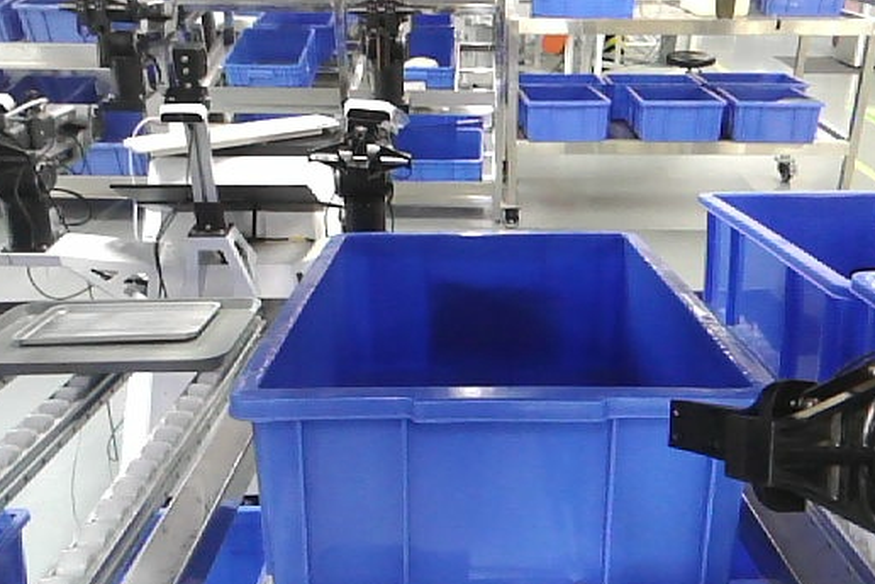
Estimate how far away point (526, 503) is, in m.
0.562
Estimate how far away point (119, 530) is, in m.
0.703
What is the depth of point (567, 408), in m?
0.521
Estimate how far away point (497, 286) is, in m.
0.980
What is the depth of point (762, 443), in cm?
25.9
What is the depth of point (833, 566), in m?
0.602
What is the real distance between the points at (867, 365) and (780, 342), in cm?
67.1
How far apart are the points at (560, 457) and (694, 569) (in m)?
0.129
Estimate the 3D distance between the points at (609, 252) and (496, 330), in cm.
16.2
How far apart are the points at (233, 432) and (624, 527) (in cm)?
42.0
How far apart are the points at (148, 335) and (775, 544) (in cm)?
85.1
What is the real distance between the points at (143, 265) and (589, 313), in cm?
103.9
